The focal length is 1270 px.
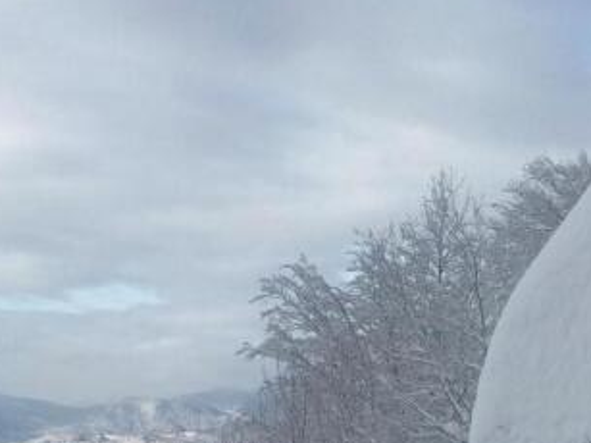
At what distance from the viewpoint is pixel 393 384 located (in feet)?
81.0

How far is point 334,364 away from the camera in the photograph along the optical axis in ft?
89.8

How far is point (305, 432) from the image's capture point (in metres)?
27.1

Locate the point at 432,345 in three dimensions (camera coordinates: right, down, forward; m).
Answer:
(2.61, 2.37, 24.23)

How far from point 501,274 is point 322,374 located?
14.5ft

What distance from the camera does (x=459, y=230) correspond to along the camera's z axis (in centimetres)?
2701

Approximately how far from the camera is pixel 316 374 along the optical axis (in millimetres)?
27704

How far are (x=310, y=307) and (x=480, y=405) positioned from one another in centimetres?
1854

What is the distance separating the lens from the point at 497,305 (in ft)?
82.4

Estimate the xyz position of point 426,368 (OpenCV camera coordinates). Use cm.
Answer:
(246, 277, 2386)

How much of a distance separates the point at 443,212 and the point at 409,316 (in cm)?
270

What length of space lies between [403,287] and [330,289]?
2.68 meters

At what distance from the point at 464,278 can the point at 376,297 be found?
2.46 m

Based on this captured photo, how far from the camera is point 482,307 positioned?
968 inches

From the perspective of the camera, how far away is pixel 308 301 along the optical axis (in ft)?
94.9

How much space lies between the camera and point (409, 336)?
2541cm

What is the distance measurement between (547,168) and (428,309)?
6.18 metres

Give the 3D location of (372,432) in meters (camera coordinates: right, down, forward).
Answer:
(1.55, 4.25, 25.63)
